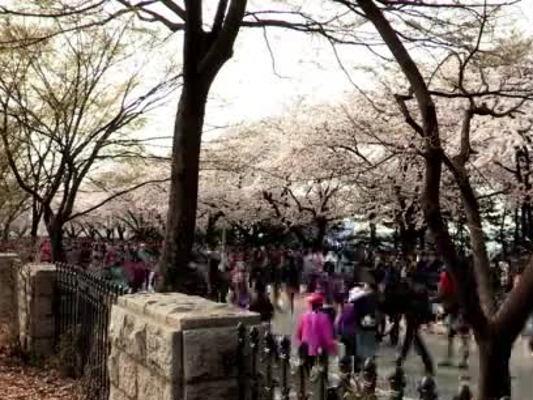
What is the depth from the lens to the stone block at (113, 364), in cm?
478.5
